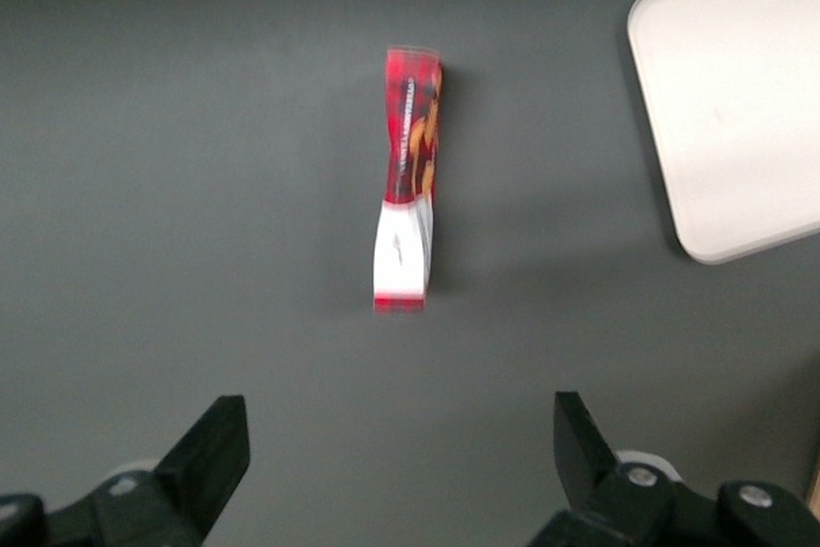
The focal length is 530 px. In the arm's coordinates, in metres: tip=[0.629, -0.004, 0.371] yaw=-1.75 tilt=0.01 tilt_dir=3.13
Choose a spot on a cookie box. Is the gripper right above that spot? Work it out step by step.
Cookie box: pixel (409, 181)
Spot straight below the gripper: (418, 233)
Offset right in the image ≈ -0.007 m
Offset up in the image ≈ 0.042 m
Image right, in the arm's axes = (cos(yaw), sin(yaw)) = (cos(-1.75), sin(-1.75)) = (-0.178, -0.984)
Image up, in the arm's axes = (-sin(yaw), cos(yaw)) = (0.984, -0.178)
Move = offset right × image right + offset up × image up = -0.007 × (-0.178, -0.984) + 0.042 × (0.984, -0.178) = (0.043, -0.001) m
New position = tip + move = (0.629, -0.004) + (0.043, -0.001) = (0.672, -0.005) m
Length of the move = √(0.043² + (-0.001)²) = 0.043 m
Lined up (within 0.02 m)? 0.043 ≥ 0.02, so no
